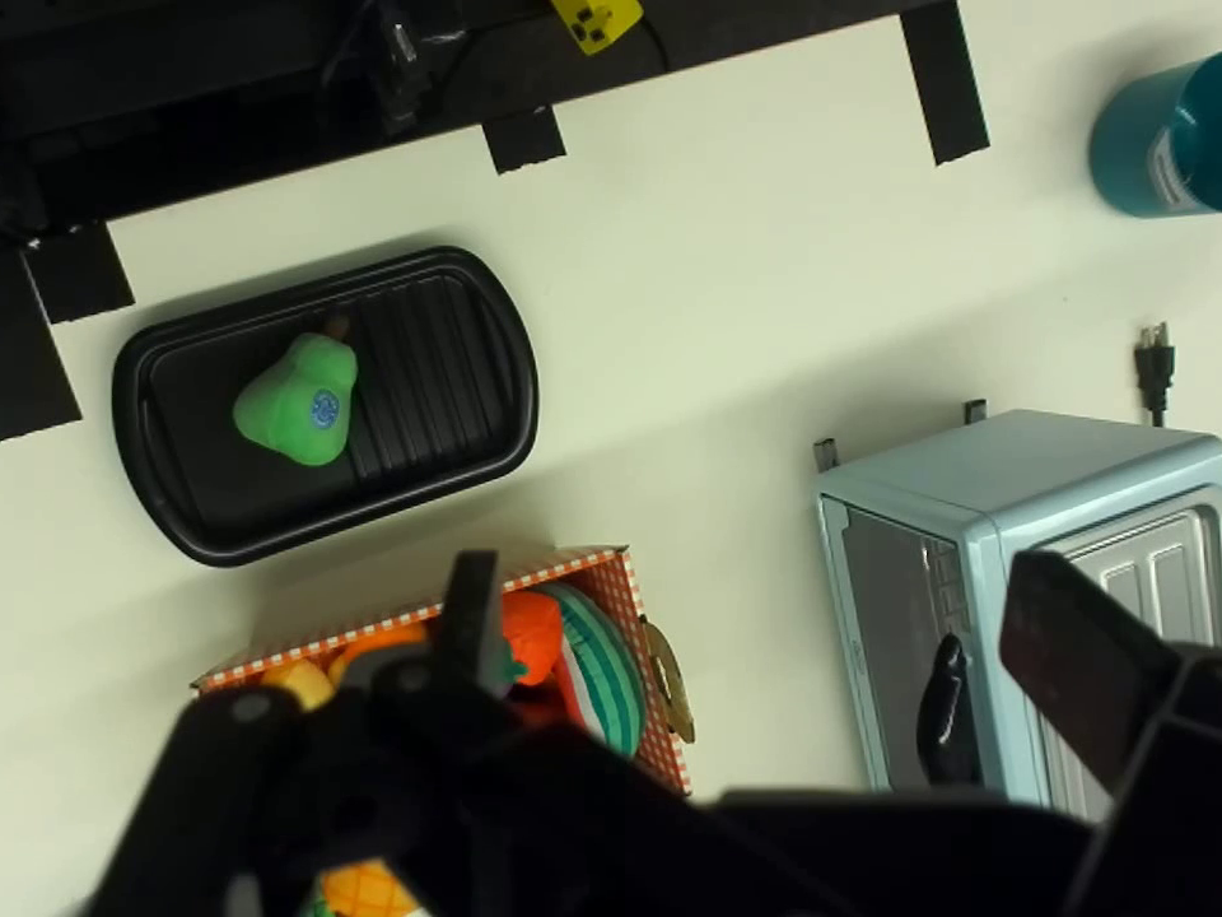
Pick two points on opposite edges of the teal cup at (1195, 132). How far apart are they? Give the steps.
True size: about 10.0 cm
Opposite edges: (1189, 63), (1202, 213)
Size in pixels = sqrt((1202 - 1189)^2 + (213 - 63)^2) = 151 px
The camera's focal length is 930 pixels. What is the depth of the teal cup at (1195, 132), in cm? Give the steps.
Depth = focal length * true size / size in pixels = 930 * 10.0 / 151 = 61.6 cm
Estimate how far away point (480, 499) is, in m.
0.652
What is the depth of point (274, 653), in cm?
53.8
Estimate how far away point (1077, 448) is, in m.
0.571
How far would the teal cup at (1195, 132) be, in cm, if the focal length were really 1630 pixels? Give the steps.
Depth = focal length * true size / size in pixels = 1630 * 10.0 / 151 = 107.9 cm
